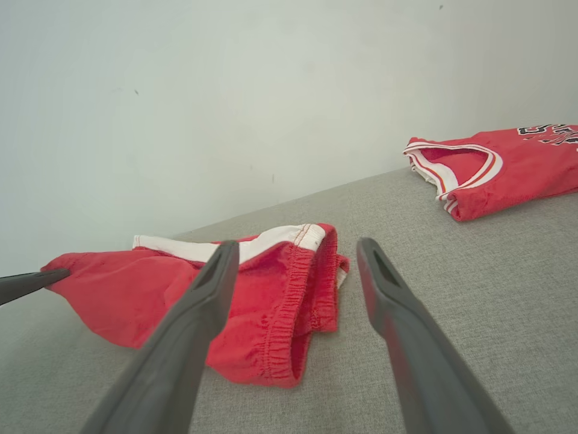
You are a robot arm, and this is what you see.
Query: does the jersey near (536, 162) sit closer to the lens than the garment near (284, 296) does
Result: No
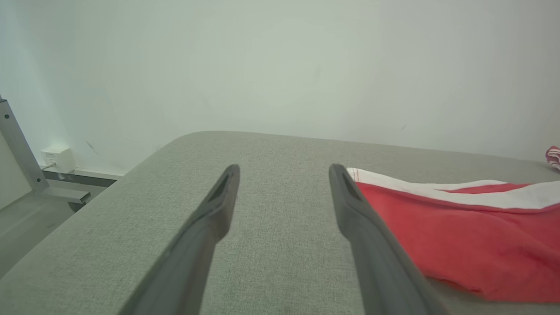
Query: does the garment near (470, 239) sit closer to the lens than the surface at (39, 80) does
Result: Yes
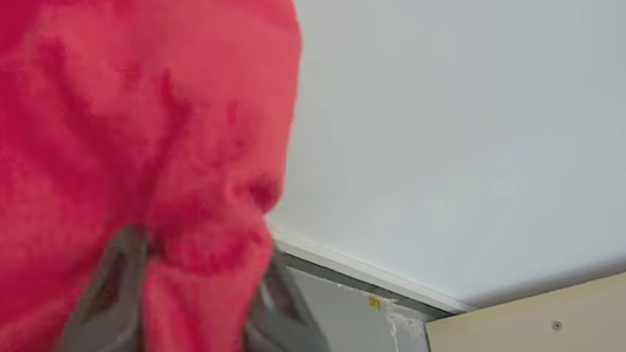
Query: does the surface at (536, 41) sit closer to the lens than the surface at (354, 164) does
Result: Yes
